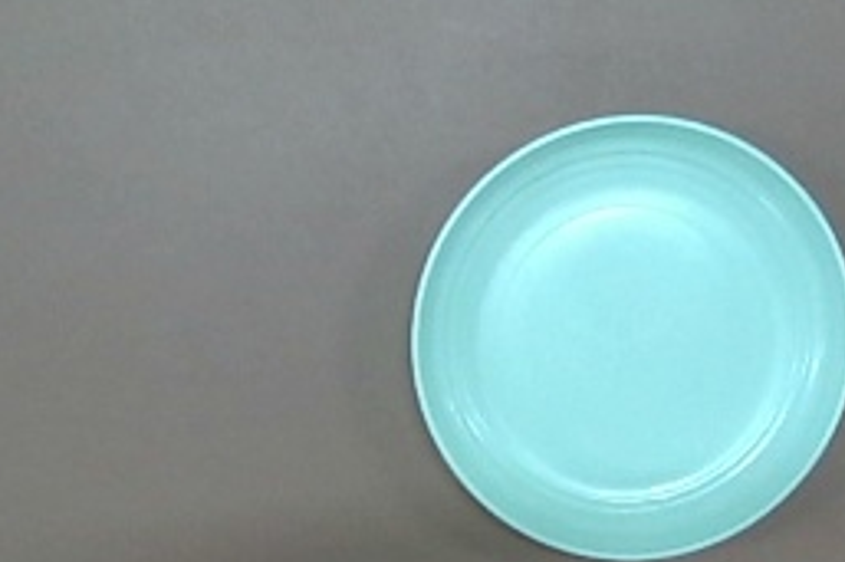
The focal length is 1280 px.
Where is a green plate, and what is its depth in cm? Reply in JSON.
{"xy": [632, 320], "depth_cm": 58.3}
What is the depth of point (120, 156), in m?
0.57
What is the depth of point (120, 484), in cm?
59.6
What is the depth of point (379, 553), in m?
0.60
